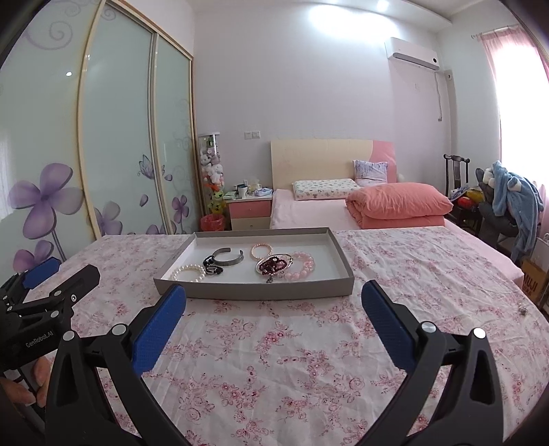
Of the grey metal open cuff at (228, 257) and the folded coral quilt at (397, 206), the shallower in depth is the grey metal open cuff.
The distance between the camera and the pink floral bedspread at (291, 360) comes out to 20.1 cm.
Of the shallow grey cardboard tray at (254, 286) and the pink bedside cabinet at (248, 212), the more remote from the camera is the pink bedside cabinet.
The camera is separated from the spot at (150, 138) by 139.8 cm.
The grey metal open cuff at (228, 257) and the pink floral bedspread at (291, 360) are 27.3 cm apart.
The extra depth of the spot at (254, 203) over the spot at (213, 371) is 192.1 cm.
